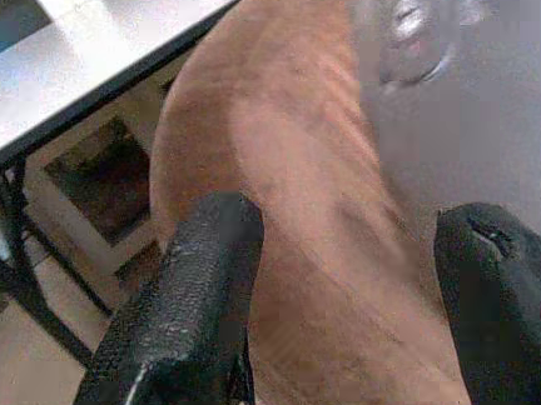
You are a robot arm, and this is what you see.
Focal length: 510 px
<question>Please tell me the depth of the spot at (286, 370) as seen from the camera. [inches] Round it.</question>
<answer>13in.</answer>
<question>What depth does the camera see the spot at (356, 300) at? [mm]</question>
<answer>357mm.</answer>
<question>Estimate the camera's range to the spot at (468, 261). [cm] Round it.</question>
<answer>8cm.</answer>
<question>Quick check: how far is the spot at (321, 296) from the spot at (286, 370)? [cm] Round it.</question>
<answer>5cm.</answer>
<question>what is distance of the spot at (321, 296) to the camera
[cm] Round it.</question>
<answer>36cm.</answer>
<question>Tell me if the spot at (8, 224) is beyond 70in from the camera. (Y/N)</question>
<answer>N.</answer>
